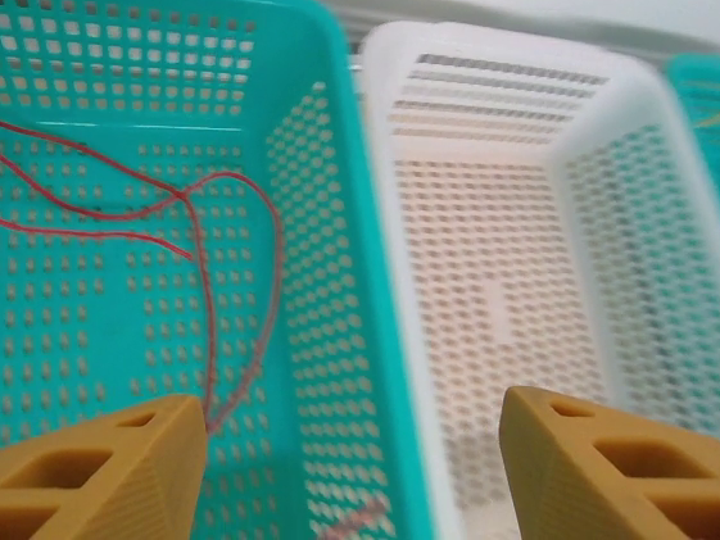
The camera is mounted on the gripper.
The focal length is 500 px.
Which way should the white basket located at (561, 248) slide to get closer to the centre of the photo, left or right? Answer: left
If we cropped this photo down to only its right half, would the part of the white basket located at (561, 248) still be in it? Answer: yes
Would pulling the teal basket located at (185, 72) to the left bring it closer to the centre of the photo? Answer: no
